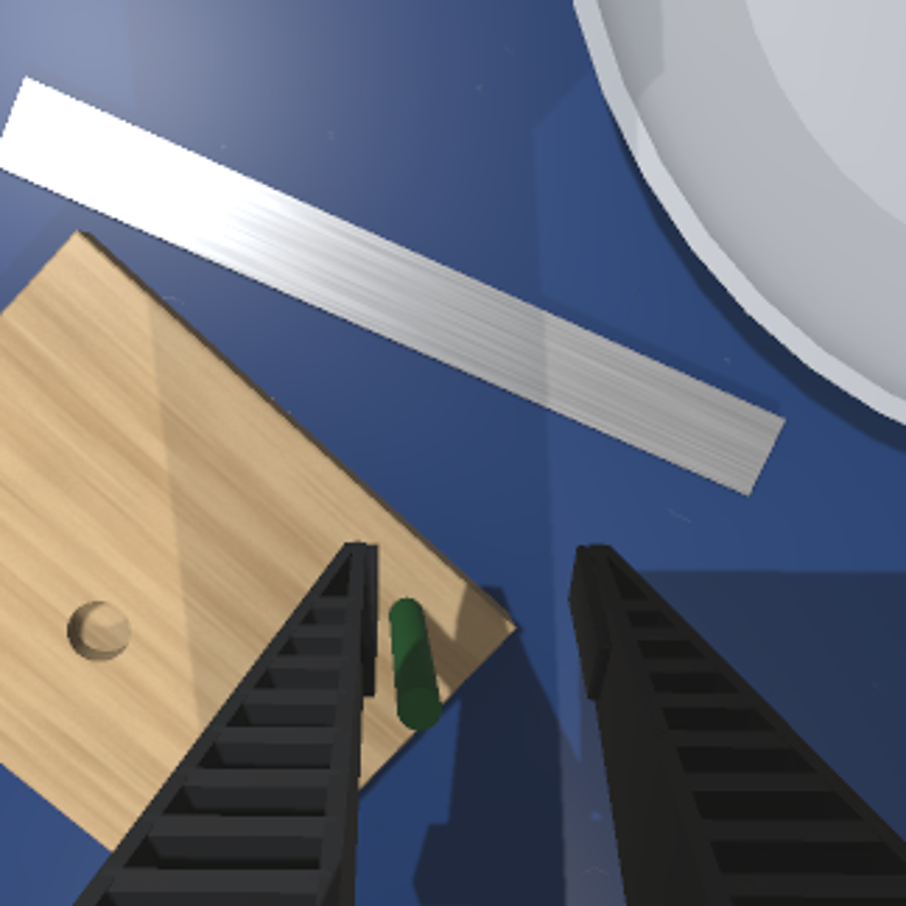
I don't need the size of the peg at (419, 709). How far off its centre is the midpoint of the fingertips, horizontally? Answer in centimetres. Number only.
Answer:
2.8
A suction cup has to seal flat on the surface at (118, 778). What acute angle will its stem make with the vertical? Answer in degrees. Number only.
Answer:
0
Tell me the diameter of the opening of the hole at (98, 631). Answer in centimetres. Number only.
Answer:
1.3
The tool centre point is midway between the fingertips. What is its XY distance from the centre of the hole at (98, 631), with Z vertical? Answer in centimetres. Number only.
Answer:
7.5
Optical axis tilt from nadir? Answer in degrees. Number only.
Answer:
12
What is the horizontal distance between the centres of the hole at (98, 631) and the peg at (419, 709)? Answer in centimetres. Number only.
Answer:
6.2
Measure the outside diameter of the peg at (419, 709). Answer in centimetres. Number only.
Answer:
0.7
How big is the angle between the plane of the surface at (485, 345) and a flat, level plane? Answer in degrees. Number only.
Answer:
0
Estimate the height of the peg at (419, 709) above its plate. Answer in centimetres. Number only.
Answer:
4.0
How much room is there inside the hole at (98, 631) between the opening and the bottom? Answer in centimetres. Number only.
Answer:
0.5
